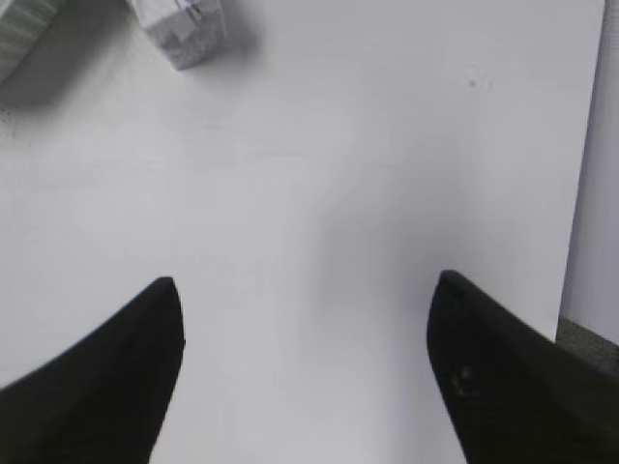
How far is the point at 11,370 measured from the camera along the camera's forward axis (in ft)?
1.098

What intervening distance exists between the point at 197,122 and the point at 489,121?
0.674ft

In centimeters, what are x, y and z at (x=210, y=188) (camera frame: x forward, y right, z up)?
(32.9, -7.0, 1.8)

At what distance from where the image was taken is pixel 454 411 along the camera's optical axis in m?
0.106

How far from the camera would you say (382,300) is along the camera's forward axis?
354 mm

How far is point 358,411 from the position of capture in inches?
14.40

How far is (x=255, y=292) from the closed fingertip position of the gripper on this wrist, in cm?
22.8

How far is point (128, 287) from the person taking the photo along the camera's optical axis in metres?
0.334

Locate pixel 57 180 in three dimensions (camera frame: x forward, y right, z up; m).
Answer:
(0.318, -0.169, 0.023)

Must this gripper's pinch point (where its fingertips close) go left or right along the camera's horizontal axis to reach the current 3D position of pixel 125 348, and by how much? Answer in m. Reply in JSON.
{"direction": "left", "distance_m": 0.033}

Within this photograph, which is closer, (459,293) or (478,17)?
(459,293)

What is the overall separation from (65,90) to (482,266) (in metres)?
0.315

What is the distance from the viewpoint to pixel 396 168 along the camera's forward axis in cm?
34.0

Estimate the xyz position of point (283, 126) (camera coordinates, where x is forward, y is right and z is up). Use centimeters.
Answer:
(32.8, -1.9, 6.1)

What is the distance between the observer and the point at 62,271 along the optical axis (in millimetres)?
328

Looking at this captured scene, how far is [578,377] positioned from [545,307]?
327 mm

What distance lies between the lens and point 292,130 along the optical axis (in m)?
0.329

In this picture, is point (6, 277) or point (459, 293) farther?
point (6, 277)

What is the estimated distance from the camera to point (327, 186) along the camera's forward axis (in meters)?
0.337

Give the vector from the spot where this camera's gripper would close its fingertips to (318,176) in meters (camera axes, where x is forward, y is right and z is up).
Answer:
(0.214, 0.006, 0.052)

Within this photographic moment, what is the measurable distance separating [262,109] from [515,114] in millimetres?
181

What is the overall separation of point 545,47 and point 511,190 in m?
0.103

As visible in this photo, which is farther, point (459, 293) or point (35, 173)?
point (35, 173)

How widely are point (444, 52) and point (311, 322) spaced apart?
0.702 feet

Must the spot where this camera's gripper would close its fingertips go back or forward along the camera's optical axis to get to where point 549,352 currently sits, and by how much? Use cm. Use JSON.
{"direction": "back", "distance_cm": 3.8}
